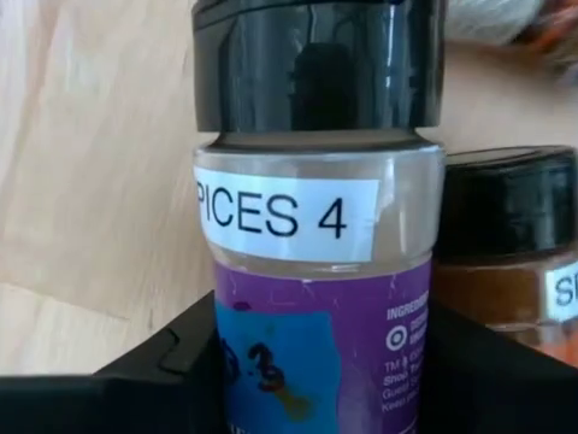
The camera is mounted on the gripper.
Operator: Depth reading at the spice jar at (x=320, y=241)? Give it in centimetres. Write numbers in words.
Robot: Six centimetres.
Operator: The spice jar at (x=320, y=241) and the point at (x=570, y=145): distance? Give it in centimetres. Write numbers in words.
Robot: Eleven centimetres.
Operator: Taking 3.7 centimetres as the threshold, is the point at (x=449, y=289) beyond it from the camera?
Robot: Yes.
